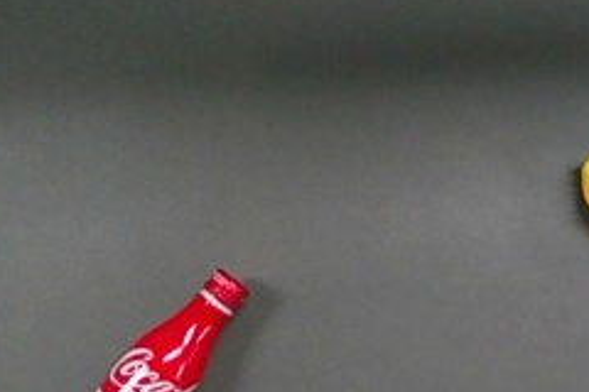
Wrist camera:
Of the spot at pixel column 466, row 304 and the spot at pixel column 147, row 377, the spot at pixel column 147, row 377 is higher.
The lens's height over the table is 0.677m.
